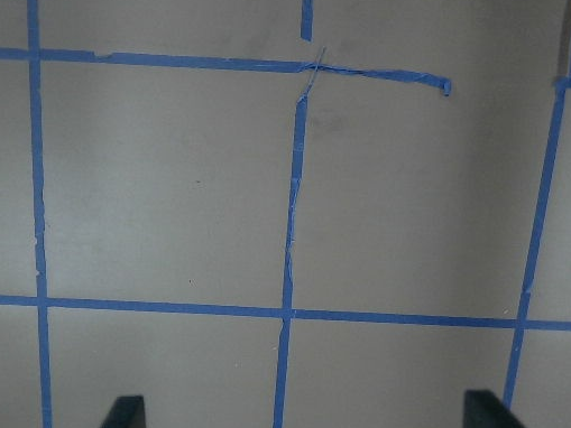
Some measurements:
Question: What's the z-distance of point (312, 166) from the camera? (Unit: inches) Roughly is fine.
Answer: 19

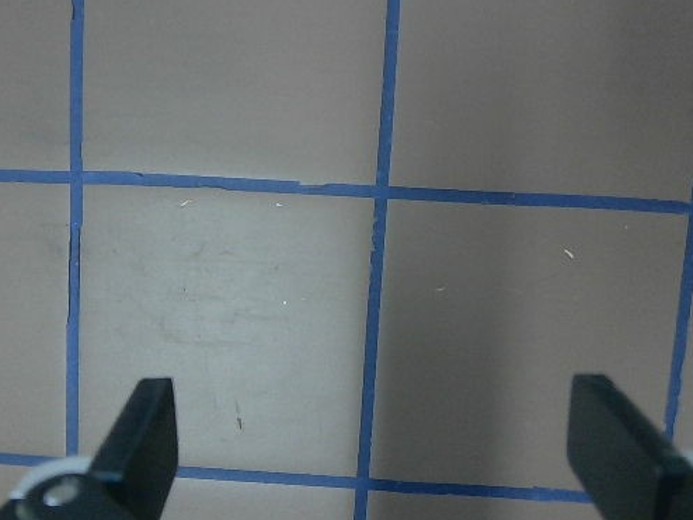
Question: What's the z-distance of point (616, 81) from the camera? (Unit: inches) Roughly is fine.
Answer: 19

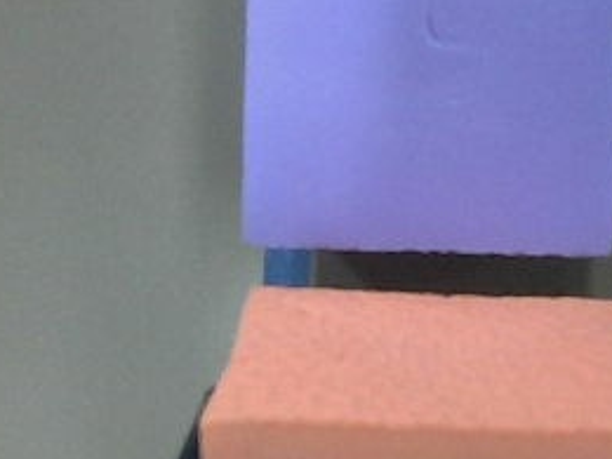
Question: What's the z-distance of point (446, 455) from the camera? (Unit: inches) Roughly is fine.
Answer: 5

